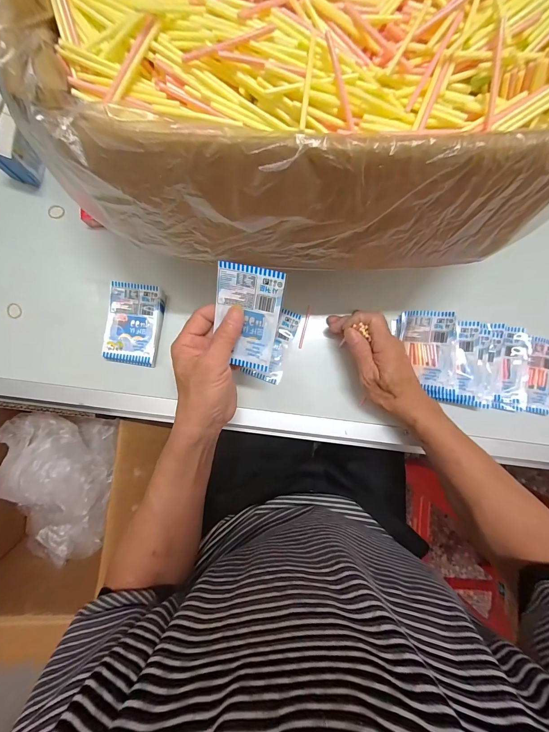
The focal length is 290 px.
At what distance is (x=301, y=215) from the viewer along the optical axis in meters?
0.23

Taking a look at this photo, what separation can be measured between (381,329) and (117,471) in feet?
1.73

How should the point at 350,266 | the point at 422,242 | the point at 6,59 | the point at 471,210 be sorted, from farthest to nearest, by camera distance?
the point at 350,266, the point at 422,242, the point at 471,210, the point at 6,59

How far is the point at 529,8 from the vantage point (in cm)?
20.1

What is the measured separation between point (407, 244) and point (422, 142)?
0.09m

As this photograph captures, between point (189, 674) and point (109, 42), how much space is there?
42.6 centimetres

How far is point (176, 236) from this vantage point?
0.26 meters

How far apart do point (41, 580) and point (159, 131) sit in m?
0.86

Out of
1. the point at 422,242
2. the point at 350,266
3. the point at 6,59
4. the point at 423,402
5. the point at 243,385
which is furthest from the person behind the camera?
the point at 243,385

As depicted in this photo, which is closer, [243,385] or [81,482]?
[243,385]

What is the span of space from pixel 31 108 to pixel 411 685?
419mm

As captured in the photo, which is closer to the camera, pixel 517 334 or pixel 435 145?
pixel 435 145

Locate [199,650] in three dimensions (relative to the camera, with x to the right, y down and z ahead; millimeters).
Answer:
(-55, 208, 210)

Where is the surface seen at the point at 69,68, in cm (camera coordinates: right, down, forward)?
(-14.0, -20.2, 20.0)

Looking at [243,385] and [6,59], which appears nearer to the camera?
[6,59]

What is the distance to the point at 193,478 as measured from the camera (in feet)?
1.02

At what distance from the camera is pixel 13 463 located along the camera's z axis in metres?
0.53

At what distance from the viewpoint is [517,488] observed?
32.4 cm

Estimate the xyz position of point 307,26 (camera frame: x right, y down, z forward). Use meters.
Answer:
(0.022, -0.225, 0.200)

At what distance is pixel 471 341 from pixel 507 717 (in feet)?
1.15

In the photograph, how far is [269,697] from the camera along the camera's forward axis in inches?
6.64

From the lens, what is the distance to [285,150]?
0.19 metres

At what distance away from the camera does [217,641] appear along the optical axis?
0.21 meters
